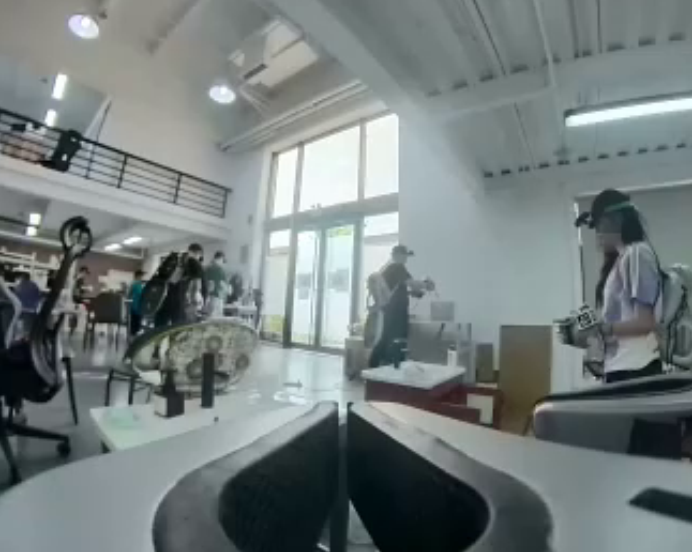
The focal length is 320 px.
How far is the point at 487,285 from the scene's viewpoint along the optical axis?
12.742ft

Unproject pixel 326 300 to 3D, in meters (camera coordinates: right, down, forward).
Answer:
(-0.340, 0.441, 5.738)

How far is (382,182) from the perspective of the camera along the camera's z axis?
5.299 meters

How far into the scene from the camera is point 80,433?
4.574 feet

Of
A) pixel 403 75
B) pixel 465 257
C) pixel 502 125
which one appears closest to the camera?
pixel 403 75

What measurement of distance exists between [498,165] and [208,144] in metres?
5.968

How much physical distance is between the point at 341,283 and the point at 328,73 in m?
3.899

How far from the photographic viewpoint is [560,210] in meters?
3.451

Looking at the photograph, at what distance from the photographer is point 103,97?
4.694 m

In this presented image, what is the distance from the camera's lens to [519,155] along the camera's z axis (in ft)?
10.944

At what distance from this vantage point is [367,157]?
553.8cm

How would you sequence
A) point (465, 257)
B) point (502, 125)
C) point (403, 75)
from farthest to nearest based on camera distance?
1. point (465, 257)
2. point (502, 125)
3. point (403, 75)

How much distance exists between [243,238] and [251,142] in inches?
86.06

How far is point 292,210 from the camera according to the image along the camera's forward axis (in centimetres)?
633.5

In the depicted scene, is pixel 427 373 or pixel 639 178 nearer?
pixel 427 373

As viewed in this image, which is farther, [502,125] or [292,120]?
[292,120]

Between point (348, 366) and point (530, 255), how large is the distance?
266.4 cm

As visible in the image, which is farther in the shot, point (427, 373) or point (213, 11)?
point (213, 11)

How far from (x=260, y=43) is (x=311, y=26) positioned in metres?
4.135

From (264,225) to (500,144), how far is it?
480.4 cm

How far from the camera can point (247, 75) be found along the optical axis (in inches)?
186.43

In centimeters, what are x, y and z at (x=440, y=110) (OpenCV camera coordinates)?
(76.5, -132.2, 234.5)

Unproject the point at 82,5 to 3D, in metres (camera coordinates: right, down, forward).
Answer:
(-4.697, -4.692, 3.573)
